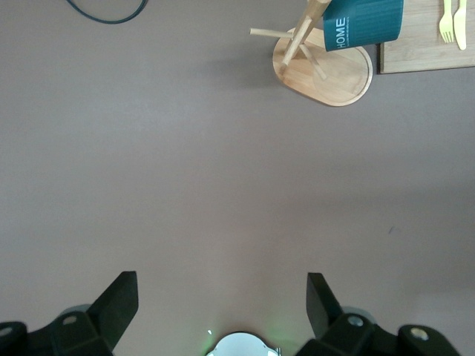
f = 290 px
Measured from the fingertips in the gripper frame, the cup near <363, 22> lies 169 mm right, 248 mm up and 226 mm forward.
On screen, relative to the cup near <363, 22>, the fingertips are lower.
